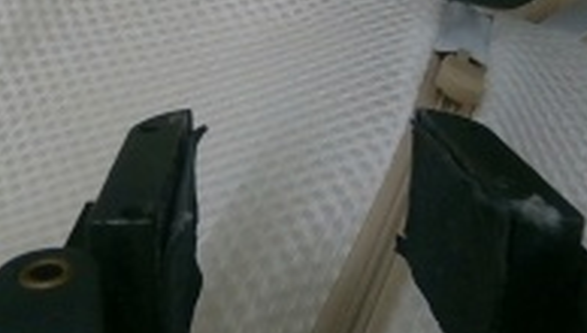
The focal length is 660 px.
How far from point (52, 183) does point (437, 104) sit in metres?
0.100

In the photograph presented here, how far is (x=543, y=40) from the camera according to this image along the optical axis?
0.600ft

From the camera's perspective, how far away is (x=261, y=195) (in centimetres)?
16.2

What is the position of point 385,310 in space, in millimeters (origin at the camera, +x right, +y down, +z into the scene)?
(21, 32, 153)

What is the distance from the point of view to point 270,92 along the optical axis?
175 millimetres

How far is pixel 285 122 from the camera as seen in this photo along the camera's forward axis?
0.171 metres

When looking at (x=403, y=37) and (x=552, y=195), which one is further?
(x=403, y=37)

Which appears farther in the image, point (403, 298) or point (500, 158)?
point (403, 298)

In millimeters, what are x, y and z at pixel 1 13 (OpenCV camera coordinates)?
(-81, -42, 174)

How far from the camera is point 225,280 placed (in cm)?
15.2

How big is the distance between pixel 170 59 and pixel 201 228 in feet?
0.166

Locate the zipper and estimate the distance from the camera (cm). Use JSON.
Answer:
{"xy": [367, 298], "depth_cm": 15.4}

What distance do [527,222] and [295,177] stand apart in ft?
0.313

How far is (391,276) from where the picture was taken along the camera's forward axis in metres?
0.156

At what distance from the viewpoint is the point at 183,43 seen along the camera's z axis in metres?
0.181

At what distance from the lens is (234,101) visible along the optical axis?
0.173 metres

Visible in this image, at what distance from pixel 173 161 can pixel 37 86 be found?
0.099 meters

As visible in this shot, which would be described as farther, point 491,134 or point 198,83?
point 198,83
